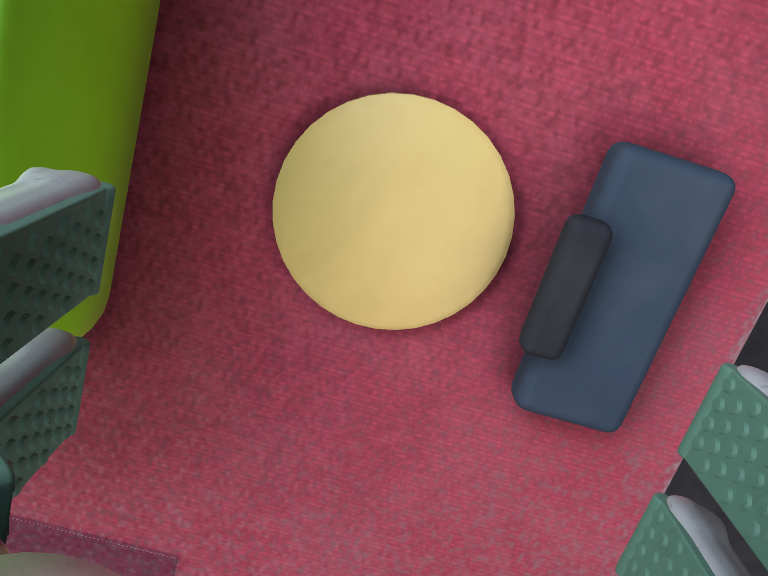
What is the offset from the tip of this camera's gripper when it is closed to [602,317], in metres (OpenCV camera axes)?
(0.088, -0.008, 0.147)

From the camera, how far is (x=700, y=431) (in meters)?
0.125

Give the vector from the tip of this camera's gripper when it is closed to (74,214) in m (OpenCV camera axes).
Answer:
(-0.048, -0.032, -0.026)

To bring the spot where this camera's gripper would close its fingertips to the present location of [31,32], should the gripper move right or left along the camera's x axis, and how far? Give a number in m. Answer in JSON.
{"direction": "left", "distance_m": 0.090}

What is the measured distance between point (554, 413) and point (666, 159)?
11.4cm

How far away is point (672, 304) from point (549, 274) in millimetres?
55

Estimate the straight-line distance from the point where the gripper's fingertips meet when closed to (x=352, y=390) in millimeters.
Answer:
186

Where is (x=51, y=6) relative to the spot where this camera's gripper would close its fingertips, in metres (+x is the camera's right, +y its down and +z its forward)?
(-0.088, -0.094, 0.047)

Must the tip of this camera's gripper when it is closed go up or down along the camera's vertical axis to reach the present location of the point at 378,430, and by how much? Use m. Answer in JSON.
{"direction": "down", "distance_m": 0.047}

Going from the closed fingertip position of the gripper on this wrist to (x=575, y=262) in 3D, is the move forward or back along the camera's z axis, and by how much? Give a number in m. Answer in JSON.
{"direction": "forward", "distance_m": 0.129}

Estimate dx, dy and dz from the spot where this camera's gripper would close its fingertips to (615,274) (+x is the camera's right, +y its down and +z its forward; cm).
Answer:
(9.1, -2.6, 14.1)

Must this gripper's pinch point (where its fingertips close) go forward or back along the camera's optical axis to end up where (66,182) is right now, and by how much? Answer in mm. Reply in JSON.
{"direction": "back", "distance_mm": 23}

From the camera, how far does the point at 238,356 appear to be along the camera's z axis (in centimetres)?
30.6

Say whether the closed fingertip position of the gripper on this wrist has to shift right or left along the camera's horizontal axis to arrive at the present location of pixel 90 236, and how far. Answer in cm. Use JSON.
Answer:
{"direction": "left", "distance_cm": 4.9}

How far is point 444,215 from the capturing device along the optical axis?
10.80 inches

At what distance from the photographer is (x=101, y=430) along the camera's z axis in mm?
320

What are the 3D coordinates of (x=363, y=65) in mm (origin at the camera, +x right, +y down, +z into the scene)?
(-8, -87, 262)

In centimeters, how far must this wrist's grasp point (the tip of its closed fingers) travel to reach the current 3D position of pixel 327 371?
18.3

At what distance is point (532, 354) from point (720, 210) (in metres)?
0.091

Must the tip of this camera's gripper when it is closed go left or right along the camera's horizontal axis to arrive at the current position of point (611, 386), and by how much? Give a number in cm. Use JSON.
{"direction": "right", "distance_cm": 9.5}
